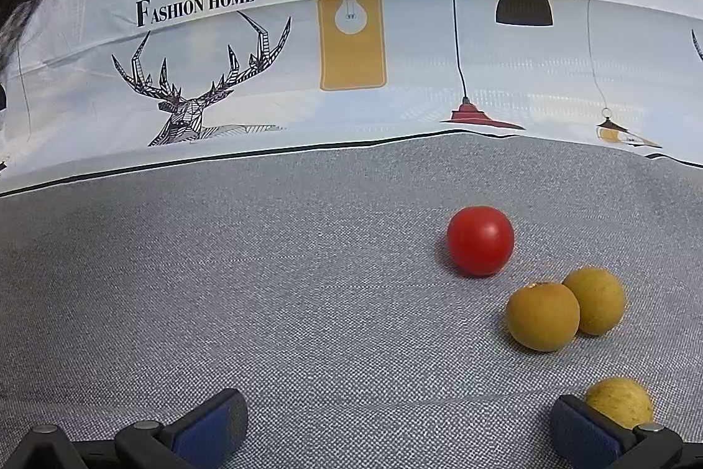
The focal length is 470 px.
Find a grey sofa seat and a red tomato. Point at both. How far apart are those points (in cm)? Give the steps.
Grey sofa seat: at (312, 308), depth ≈ 18.4 cm
Red tomato: at (480, 241), depth ≈ 19.6 cm
Gap across the image ≈ 7.5 cm
Depth gap = 19.6 − 18.4 = 1.2 cm
Total distance = √(gap across the image² + depth gap²) = √(7.5² + 1.2²) = 7.6 cm
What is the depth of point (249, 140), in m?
0.322
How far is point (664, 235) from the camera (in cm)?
23.0
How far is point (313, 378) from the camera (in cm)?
15.6
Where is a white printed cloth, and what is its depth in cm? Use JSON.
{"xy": [404, 59], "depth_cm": 38.9}
